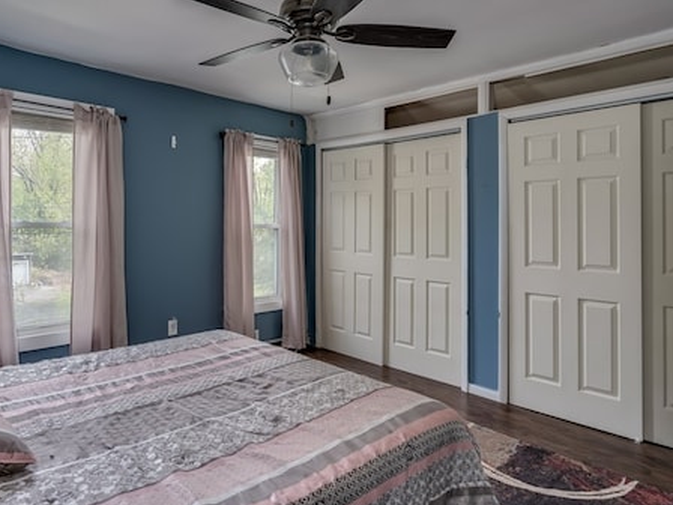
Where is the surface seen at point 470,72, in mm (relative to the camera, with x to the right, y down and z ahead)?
(1019, -1393, 3440)

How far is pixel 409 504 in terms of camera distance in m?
1.47

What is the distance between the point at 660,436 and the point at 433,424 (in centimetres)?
213

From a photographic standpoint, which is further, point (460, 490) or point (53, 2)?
point (53, 2)

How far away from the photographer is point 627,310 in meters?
3.04

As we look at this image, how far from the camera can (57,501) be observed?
108 centimetres

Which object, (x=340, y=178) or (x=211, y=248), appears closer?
(x=211, y=248)

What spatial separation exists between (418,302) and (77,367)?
9.33 ft

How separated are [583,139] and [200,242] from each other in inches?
119

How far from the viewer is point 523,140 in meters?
3.37

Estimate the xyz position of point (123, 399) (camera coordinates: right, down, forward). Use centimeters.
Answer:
(-89, 61, 175)

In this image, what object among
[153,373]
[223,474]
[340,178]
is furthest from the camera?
[340,178]

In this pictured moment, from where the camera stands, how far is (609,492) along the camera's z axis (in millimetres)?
2425

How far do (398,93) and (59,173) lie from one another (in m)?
2.90

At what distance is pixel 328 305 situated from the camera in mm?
4727

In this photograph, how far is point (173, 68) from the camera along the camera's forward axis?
311cm

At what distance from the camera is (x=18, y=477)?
1.16m

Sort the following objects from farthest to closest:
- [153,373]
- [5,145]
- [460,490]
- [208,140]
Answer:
[208,140] > [5,145] > [153,373] > [460,490]

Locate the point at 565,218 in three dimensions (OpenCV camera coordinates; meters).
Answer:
(1.58, -0.24, 3.23)

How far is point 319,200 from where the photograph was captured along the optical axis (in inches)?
185

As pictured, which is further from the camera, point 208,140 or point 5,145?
point 208,140

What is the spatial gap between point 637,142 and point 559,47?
782mm

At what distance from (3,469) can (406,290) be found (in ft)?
11.1
